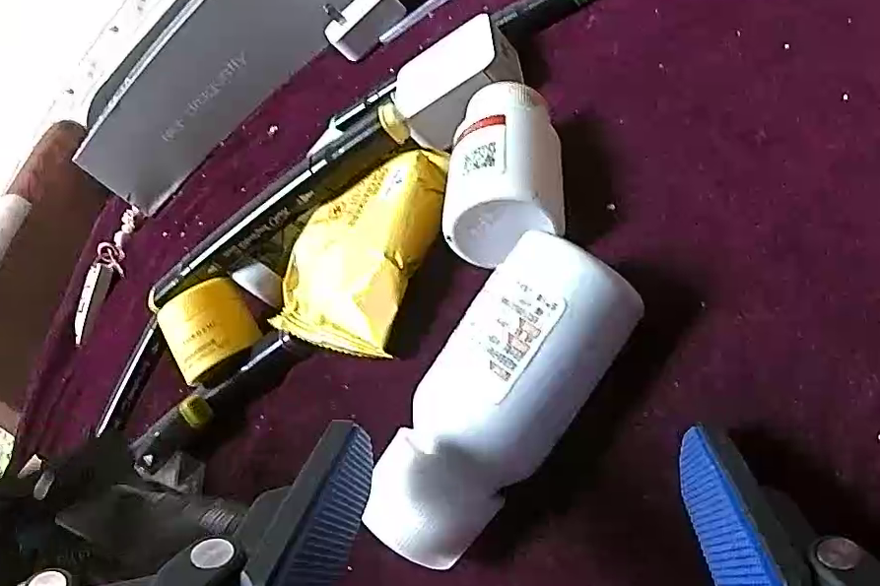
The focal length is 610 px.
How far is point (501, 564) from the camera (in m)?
0.136
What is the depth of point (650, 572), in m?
0.115
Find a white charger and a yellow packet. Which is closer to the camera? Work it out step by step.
White charger: at (367, 20), depth ~ 34.8 cm
Yellow packet: at (367, 246), depth ~ 19.8 cm
Comparison: 19.8 < 34.8
Closer to the camera: yellow packet
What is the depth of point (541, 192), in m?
0.162
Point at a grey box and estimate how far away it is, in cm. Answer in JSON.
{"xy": [199, 98], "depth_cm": 41.4}
